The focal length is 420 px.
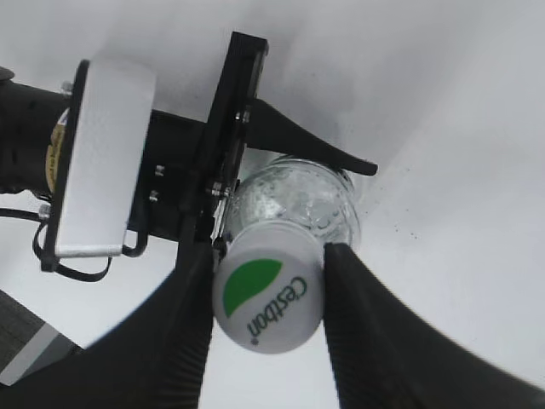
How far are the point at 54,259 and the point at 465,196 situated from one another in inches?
9.01

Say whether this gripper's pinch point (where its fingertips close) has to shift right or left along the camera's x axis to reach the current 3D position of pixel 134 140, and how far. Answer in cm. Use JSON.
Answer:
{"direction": "left", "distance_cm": 4.6}

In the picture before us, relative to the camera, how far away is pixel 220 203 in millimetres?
213

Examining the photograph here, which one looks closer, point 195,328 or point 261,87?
point 195,328

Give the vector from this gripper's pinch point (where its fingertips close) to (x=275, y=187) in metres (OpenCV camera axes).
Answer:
(0.002, -0.026, 0.060)

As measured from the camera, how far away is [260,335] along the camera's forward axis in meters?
0.110

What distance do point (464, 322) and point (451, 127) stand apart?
129 mm

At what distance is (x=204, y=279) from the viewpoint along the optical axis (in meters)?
0.103

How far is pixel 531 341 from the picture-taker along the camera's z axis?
0.893 feet

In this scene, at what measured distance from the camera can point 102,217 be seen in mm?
144

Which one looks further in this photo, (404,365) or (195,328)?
(195,328)

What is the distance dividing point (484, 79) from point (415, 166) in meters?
0.063

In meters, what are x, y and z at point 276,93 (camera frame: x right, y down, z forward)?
(0.001, -0.063, 0.274)

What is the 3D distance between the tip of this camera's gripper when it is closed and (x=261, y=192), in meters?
0.065

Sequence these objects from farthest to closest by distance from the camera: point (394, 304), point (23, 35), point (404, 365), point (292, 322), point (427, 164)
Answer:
point (23, 35) > point (427, 164) > point (292, 322) > point (394, 304) > point (404, 365)

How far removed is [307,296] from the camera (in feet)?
0.351

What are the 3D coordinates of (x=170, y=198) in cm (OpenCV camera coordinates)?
(-4.8, 0.5, 19.5)

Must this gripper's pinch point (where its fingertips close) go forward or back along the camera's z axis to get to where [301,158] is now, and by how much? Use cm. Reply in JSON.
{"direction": "forward", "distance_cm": 8.3}

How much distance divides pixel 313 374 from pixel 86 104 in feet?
0.828

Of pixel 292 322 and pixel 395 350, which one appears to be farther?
pixel 292 322

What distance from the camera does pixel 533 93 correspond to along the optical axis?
0.805 ft

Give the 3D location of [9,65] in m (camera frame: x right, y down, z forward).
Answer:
(-0.193, -0.090, 0.307)

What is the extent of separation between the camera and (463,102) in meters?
0.253

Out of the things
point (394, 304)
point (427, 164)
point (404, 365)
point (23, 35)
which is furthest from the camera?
point (23, 35)

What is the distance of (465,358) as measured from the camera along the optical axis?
68 millimetres

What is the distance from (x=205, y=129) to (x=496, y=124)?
174mm
